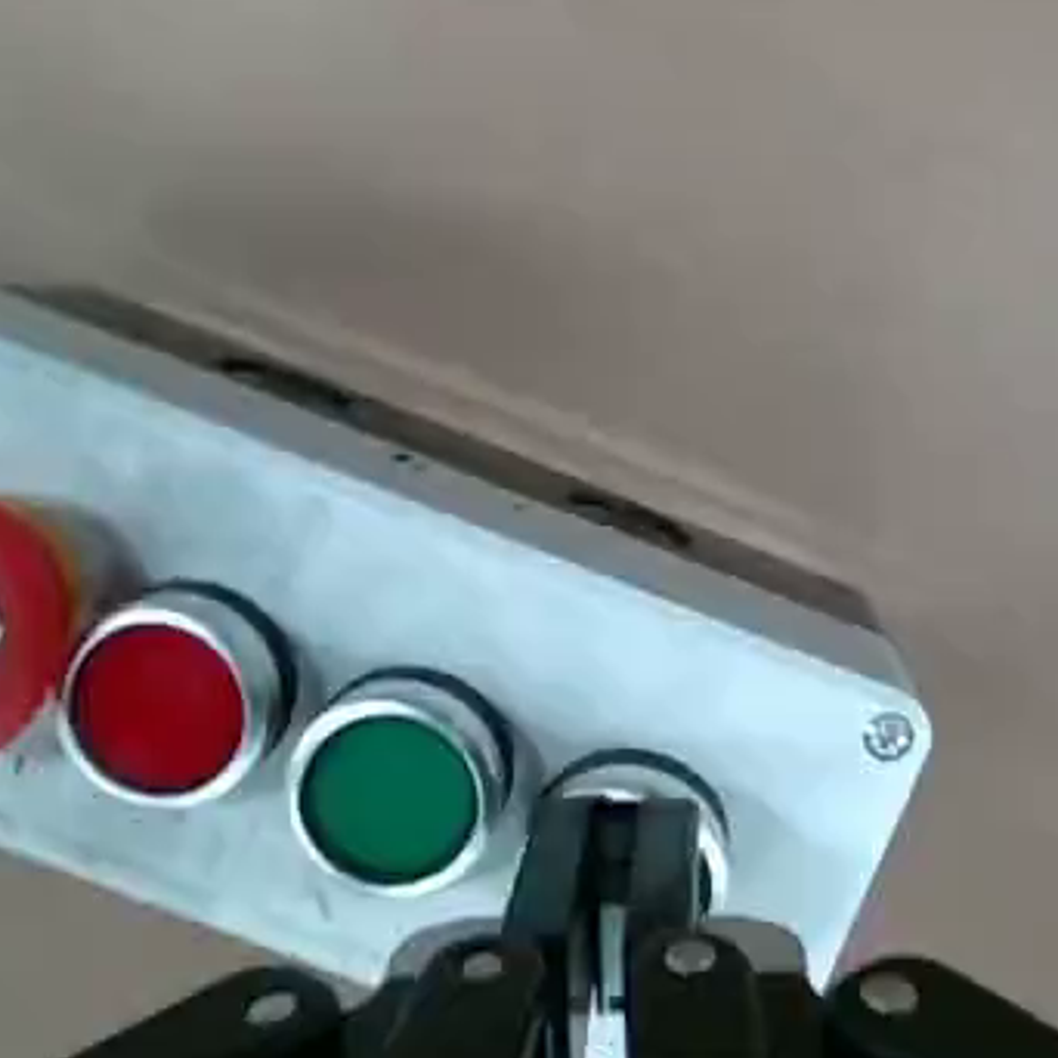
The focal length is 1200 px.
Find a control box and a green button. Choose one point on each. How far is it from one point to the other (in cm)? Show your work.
Control box: pixel (125, 598), depth: about 16.7 cm
Green button: pixel (388, 796), depth: about 15.8 cm
Gap in the image plane: about 4.6 cm
Depth gap = 16.7 - 15.8 = 0.9 cm
Straight-line distance = sqrt(gap in the image plane^2 + depth gap^2) = sqrt(4.6^2 + 0.9^2) = 4.7 cm
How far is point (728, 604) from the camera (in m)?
0.18
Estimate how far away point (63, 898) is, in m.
0.25
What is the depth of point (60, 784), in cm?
17.3
